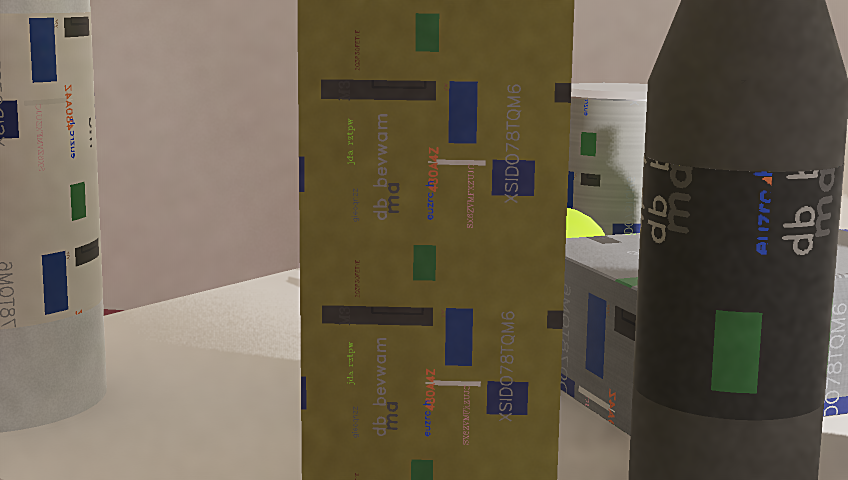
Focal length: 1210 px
**Question:** How much farther into the scene does the spot at pixel (245, 212) lie than the spot at pixel (436, 280) (centimetres)?
**Answer:** 370.2 centimeters.

**Question:** Which is the more distant of the spot at pixel (115, 353) and the spot at pixel (417, 133)?
**Answer:** The spot at pixel (115, 353).

**Question:** The spot at pixel (518, 177) vs the spot at pixel (628, 329): is the first one nearer the camera? True or false?
**Answer:** True.

**Question:** How far is it from the spot at pixel (628, 329) over to the spot at pixel (115, 353) (centimetres)?
**Answer:** 24.1 centimeters.

